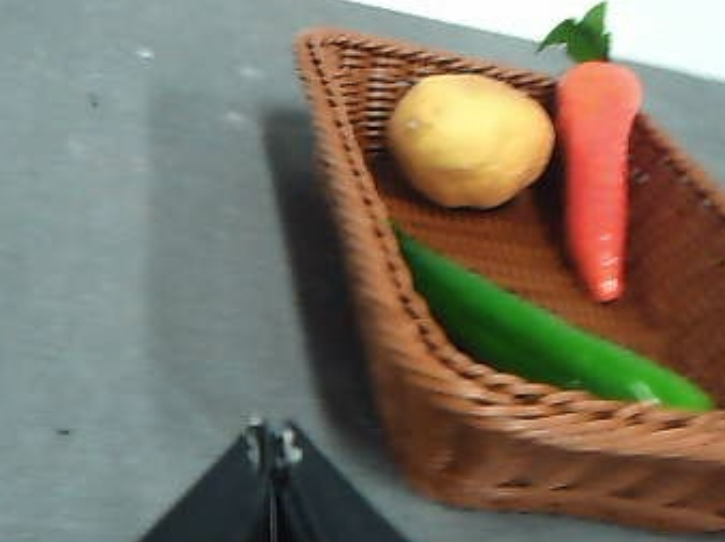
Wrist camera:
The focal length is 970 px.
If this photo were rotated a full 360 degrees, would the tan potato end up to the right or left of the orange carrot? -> left
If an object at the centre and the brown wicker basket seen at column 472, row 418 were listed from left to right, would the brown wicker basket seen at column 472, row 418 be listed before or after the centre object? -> after
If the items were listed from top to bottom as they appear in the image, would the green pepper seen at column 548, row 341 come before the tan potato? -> no
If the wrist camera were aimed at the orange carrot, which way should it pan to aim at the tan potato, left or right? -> left
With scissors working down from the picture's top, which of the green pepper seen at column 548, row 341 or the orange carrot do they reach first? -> the orange carrot
